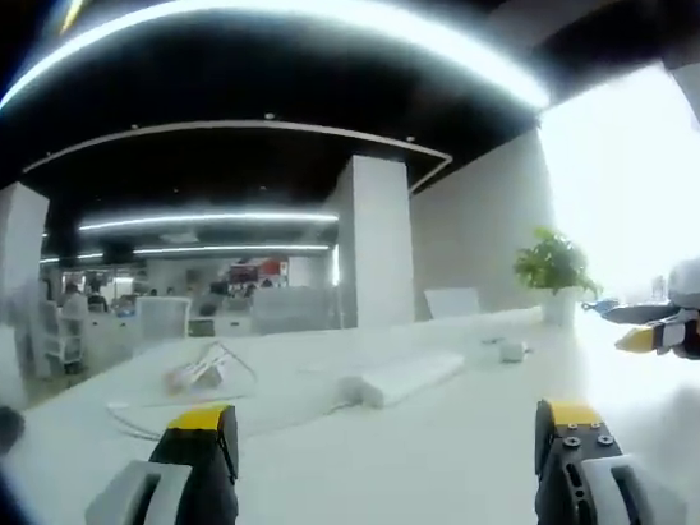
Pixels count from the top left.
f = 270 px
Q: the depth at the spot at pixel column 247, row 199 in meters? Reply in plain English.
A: I'd say 4.1 m.
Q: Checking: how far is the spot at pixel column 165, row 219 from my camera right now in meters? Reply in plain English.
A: Roughly 3.9 m.
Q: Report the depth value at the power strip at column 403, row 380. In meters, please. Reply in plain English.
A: The camera is 0.3 m from the power strip at column 403, row 380.
